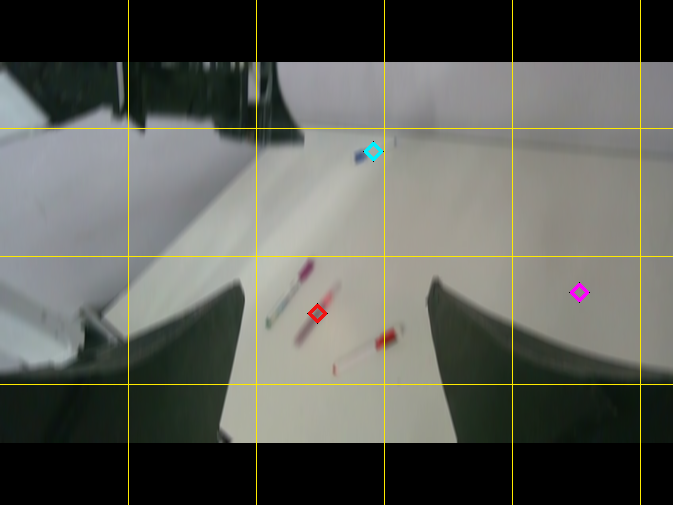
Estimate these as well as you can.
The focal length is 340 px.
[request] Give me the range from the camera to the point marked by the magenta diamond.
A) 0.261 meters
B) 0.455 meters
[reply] B
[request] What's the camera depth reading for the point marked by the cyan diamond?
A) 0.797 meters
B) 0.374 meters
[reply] A
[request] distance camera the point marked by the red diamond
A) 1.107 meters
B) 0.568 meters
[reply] B
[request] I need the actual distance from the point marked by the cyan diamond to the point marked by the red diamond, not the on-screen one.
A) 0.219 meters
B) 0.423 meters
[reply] B
